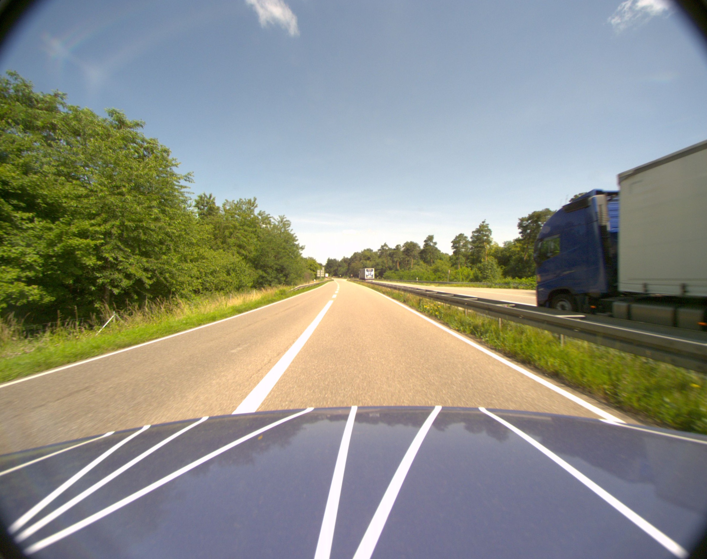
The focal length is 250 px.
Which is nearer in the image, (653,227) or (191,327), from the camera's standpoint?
(653,227)

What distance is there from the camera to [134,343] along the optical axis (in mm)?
6580

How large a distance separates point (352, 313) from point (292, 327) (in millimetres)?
3537

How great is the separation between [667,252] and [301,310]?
40.7ft

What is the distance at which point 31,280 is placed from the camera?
290 inches

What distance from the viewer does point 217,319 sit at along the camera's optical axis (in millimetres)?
10259

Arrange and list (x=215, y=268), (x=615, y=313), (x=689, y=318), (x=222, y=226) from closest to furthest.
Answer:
(x=689, y=318), (x=615, y=313), (x=215, y=268), (x=222, y=226)

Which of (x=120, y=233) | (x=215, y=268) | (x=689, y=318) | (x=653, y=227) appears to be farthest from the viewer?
(x=215, y=268)

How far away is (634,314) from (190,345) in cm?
1122

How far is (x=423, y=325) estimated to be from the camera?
9.26 m

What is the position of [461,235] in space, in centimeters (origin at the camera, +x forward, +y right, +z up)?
(7989, 3442, 1497)

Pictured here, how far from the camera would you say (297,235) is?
47.4 m

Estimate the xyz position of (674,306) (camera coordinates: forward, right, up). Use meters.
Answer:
(5.23, 6.74, -0.51)

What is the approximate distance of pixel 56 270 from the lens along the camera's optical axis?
8231 millimetres

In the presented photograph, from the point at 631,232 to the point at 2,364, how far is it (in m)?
14.9

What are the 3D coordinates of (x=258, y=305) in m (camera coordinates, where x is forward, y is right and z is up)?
(14.43, -5.57, -1.36)

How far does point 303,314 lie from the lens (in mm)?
11544

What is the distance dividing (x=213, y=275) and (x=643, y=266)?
30.1 meters

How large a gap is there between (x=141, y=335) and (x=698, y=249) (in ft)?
47.2

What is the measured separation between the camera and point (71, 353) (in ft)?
19.7

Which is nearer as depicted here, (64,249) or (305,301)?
(64,249)

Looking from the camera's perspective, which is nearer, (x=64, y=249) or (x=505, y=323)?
(x=505, y=323)

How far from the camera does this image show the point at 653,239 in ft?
18.2
